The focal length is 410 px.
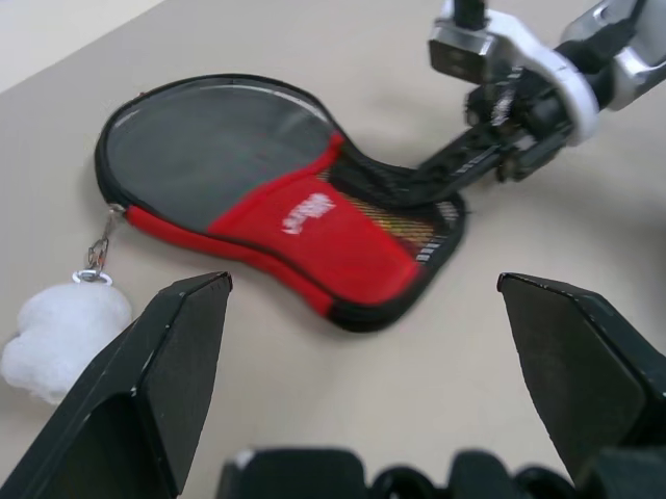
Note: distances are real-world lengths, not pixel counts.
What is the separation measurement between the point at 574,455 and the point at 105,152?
31.7 cm

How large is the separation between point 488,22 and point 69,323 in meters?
0.281

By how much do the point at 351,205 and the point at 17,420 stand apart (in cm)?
21.3

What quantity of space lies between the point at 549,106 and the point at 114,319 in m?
0.258

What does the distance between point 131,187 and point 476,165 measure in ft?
0.718

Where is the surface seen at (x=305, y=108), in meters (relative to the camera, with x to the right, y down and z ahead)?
(-0.022, -0.114, 0.327)

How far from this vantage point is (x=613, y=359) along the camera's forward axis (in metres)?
0.064

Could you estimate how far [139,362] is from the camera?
62 millimetres

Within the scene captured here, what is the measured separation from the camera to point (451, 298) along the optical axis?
0.237 meters

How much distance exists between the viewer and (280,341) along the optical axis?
222 mm

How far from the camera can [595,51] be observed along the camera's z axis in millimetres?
233

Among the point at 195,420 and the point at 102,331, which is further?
the point at 102,331

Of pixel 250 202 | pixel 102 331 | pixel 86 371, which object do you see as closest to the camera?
pixel 86 371

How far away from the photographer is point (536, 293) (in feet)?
0.289

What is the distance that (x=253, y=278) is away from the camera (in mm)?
248

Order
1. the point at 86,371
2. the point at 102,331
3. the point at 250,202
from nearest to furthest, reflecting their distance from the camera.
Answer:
the point at 86,371, the point at 102,331, the point at 250,202

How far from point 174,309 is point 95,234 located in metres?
0.223

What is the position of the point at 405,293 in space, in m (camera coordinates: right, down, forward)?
(0.041, 0.024, 0.232)

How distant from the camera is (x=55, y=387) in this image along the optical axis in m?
0.182

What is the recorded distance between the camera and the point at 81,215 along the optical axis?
267 millimetres

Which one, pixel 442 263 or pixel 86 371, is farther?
pixel 442 263

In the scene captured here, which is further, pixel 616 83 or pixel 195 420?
pixel 616 83

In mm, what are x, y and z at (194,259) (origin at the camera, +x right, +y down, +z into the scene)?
(-85, 5, 254)
